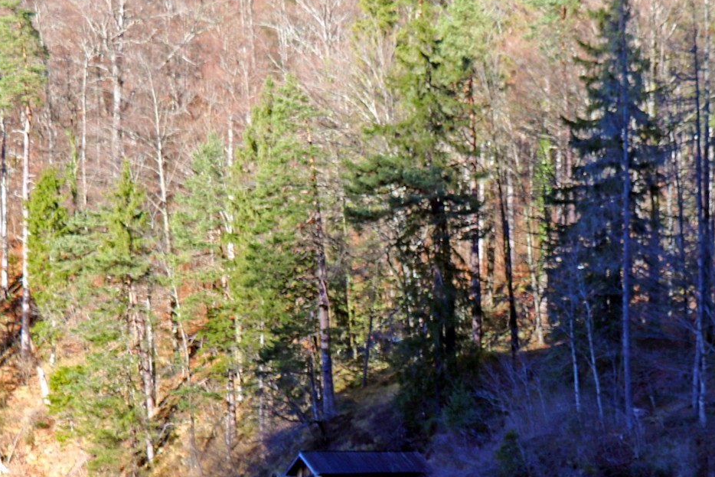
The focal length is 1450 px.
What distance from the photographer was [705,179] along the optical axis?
4799 centimetres

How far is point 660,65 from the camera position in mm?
53504

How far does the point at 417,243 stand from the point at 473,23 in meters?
8.99

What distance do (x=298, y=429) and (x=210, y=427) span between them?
449 cm

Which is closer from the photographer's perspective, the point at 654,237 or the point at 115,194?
the point at 654,237

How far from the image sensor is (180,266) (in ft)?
193

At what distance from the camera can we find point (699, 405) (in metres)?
43.8

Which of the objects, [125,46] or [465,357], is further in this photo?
[125,46]

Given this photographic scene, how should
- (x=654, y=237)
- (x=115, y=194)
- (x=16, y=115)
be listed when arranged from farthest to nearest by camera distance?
(x=16, y=115)
(x=115, y=194)
(x=654, y=237)

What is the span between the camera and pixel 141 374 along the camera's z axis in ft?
183

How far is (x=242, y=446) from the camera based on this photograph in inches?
2095

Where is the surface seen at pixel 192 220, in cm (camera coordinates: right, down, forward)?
(-621, -66, 5651)

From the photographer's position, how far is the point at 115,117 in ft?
203

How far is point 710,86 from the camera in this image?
5137 centimetres

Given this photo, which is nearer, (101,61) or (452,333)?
(452,333)

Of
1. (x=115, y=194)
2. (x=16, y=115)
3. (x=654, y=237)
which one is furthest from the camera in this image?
(x=16, y=115)

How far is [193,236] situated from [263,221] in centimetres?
405

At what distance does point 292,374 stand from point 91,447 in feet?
26.3

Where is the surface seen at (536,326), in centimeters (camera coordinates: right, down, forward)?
(669, 328, 5416)

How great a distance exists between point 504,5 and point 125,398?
22.6m

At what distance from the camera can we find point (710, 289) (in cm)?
4705

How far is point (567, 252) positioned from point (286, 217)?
10.9m

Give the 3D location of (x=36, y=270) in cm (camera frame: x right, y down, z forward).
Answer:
(-1301, 138, 6126)
